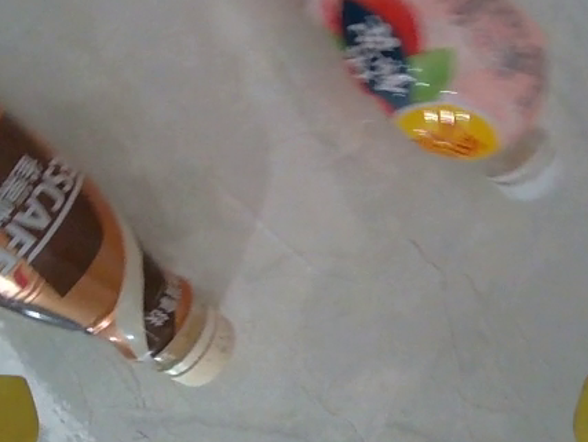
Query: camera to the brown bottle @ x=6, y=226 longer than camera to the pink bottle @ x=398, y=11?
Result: no
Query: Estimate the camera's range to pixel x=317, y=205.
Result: about 255 millimeters
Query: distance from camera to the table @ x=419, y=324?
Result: about 286 millimeters
